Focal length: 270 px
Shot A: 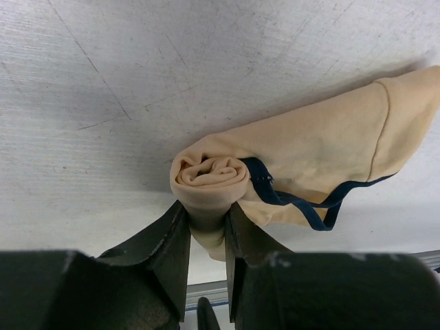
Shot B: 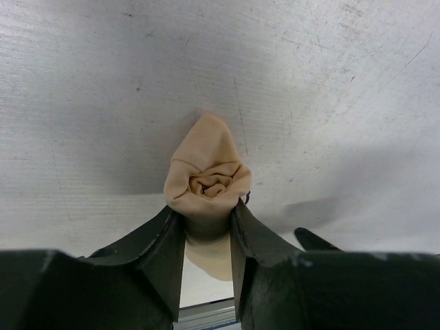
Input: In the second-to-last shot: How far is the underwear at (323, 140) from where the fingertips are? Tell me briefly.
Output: 66 mm in a straight line.
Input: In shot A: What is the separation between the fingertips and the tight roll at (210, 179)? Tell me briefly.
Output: I'd put it at 37 mm.
